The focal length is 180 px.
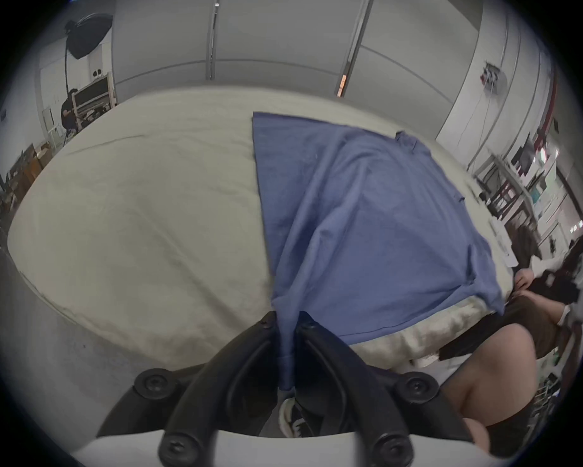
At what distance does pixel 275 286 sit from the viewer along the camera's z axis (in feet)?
0.516

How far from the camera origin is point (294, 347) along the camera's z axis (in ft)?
0.297

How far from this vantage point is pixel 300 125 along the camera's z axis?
0.362m

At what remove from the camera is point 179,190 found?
0.198 meters

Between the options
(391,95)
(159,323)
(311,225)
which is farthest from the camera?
(391,95)

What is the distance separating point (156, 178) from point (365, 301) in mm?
311

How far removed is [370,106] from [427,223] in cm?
147.2

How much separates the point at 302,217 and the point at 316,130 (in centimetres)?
27.1

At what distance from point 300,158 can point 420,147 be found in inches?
19.93

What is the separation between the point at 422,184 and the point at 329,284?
14.15 inches

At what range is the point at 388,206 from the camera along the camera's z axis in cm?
25.7

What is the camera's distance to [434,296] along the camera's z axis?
186 millimetres

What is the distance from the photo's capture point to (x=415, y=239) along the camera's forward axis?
230mm

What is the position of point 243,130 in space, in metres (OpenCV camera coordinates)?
(-0.093, -0.202, 0.308)

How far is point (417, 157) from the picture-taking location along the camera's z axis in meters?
0.436

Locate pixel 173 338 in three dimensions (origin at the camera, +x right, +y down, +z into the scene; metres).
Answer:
(-0.103, 0.091, 0.116)

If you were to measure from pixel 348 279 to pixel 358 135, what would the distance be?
386mm

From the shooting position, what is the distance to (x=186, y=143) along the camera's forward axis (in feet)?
0.843

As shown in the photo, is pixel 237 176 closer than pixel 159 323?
No

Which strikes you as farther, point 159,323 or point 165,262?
point 165,262

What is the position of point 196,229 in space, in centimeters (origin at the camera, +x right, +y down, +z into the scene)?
(-10.1, -0.4, 17.5)

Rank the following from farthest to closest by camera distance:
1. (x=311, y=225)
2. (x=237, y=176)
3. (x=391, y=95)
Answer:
1. (x=391, y=95)
2. (x=237, y=176)
3. (x=311, y=225)

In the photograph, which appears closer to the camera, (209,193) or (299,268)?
(299,268)
